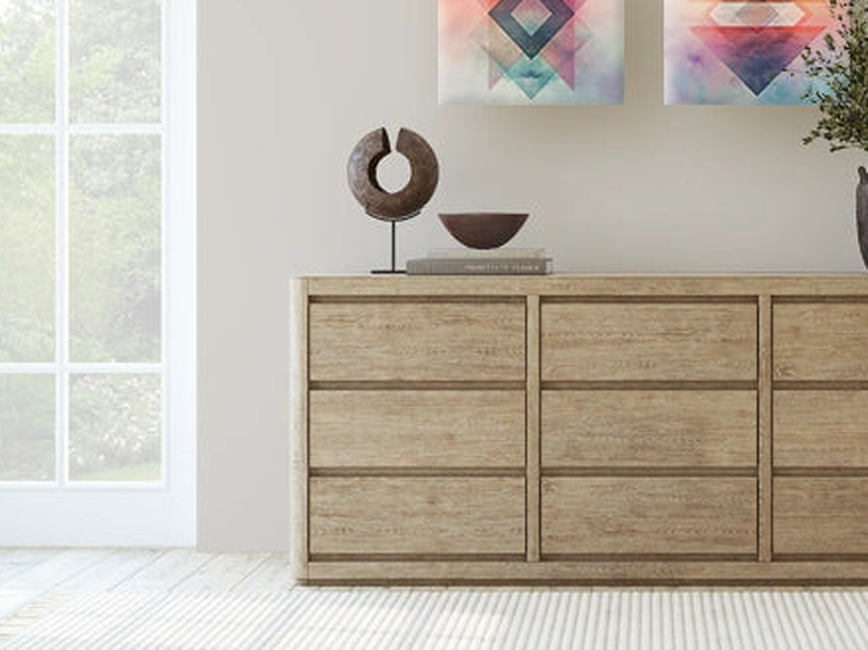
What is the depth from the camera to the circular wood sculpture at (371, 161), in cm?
362.9
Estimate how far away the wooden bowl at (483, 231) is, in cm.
362.9
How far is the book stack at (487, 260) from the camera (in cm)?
353.9
